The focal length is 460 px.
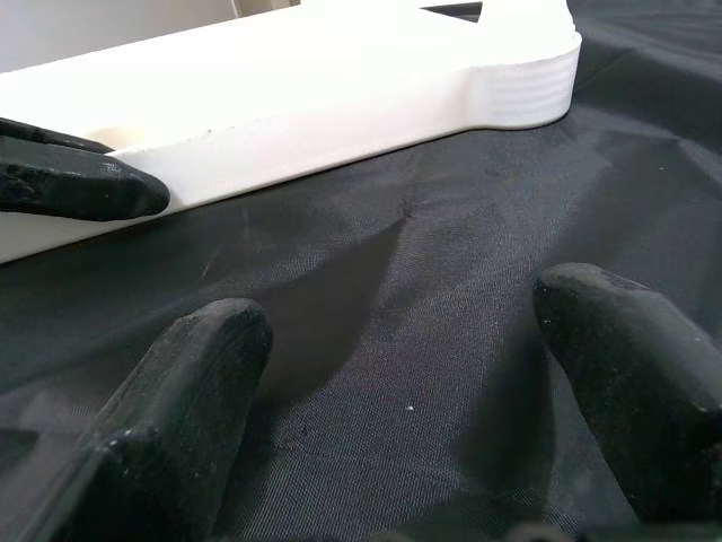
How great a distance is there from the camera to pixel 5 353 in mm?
138

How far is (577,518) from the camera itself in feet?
0.256

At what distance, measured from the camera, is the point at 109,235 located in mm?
178

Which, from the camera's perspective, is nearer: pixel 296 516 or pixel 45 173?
pixel 296 516

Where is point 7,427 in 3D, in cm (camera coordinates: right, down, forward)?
(-9.1, 4.1, 11.6)

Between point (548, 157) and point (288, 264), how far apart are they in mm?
117

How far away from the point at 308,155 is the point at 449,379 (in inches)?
4.76

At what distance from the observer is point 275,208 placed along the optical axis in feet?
0.594

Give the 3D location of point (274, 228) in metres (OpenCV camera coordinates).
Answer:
(-0.032, -0.014, 0.169)

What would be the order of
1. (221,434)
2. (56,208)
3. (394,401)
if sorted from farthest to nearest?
1. (56,208)
2. (394,401)
3. (221,434)

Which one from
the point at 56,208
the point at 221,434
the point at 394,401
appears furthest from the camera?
the point at 56,208

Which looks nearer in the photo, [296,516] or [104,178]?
[296,516]

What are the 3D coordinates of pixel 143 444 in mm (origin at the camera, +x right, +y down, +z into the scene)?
(-27, 22, 57)

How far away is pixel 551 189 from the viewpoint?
0.165 meters

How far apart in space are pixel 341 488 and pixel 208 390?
0.038 meters

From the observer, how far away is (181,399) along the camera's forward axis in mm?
64

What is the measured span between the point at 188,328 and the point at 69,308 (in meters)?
0.096

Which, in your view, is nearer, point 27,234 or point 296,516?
point 296,516

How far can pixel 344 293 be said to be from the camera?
0.137 meters

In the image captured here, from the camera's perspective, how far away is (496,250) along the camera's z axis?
141 mm

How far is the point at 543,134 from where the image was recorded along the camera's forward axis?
0.208 metres

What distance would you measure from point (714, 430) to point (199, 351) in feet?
0.233
